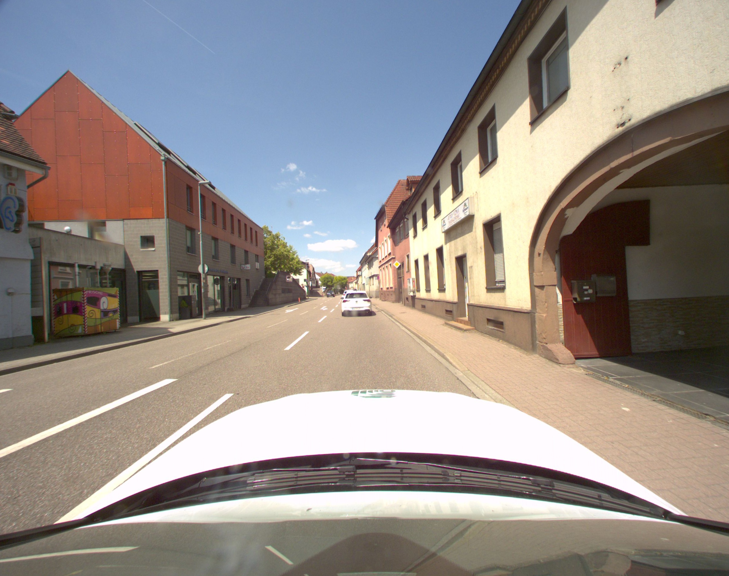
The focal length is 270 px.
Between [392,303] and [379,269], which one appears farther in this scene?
[379,269]

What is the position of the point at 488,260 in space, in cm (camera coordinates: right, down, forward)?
(308, -68, 707)

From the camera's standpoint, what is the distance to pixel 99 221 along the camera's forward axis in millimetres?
15669

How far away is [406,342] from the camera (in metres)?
7.64

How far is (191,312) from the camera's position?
691 inches

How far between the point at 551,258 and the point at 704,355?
10.1 feet

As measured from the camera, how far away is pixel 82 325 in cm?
1059

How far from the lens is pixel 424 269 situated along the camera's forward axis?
1370cm

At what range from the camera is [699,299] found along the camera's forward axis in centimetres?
536

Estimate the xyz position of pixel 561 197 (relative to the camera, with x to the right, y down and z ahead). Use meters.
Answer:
(3.20, -1.46, 4.55)

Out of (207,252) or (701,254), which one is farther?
(207,252)

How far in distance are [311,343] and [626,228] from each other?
300 inches

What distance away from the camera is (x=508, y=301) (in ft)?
20.4

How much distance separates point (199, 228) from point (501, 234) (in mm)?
16764

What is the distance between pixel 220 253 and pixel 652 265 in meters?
24.9

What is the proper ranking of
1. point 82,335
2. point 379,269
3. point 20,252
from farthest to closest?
1. point 379,269
2. point 82,335
3. point 20,252

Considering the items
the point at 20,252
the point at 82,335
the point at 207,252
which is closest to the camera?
the point at 20,252

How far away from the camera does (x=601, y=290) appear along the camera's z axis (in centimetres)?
507

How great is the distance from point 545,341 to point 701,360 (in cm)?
237

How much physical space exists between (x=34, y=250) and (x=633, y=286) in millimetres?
16494

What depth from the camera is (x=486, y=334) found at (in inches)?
285

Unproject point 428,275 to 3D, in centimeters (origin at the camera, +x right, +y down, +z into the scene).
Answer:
(295, -54, 1369)

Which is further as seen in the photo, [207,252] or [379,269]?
[379,269]
